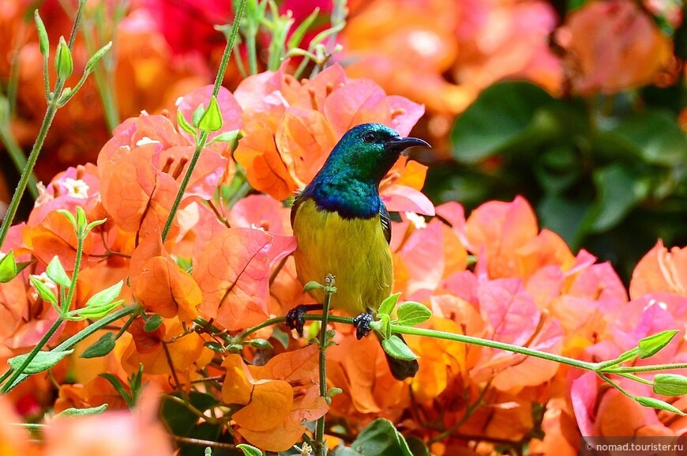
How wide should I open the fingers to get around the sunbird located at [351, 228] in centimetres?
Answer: 3.4
